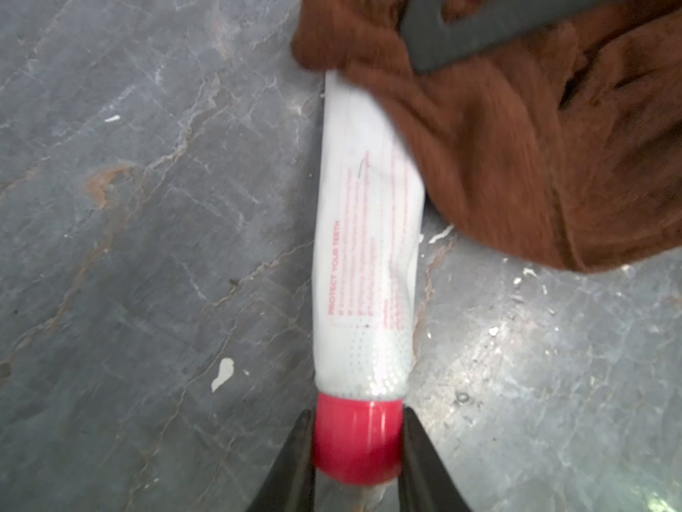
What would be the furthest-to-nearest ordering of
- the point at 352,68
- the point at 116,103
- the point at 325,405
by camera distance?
the point at 116,103 → the point at 352,68 → the point at 325,405

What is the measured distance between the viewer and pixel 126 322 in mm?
109

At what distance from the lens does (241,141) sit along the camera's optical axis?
0.396ft

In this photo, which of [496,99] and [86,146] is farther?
[86,146]

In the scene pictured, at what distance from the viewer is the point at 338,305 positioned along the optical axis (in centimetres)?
8.2

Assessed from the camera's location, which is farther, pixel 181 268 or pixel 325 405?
pixel 181 268

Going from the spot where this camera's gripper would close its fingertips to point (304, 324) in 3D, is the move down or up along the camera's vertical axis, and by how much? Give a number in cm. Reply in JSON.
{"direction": "up", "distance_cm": 2.7}

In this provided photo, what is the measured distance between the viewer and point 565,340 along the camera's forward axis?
0.361 feet

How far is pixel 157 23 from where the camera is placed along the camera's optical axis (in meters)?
0.128

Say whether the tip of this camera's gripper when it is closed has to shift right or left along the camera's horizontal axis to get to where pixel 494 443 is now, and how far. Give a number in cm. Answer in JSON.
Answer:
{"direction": "right", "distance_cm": 5.3}

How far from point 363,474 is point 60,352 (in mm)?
114

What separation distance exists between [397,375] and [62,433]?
11.8 centimetres

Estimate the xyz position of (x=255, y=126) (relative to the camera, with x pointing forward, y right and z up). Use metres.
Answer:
(0.122, -0.035, 0.051)

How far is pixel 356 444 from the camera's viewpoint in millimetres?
72

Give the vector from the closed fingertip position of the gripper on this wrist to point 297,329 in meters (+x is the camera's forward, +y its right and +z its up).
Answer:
(0.015, -0.021, 0.025)

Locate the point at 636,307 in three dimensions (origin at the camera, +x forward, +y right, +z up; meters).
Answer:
(0.112, 0.123, -0.020)

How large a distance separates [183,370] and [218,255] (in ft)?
0.134

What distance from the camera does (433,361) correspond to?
10.8 cm

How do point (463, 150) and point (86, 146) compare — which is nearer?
point (463, 150)

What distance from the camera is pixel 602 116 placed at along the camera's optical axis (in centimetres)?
10.7

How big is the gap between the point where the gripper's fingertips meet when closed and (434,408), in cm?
3.3

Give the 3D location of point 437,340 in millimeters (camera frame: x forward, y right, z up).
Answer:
(110, 38, -31)

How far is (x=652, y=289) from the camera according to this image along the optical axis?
0.372 ft

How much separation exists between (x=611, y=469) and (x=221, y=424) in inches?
5.79

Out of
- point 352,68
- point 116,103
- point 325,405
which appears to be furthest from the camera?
point 116,103

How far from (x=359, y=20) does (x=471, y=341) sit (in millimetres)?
115

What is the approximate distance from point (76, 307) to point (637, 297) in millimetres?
221
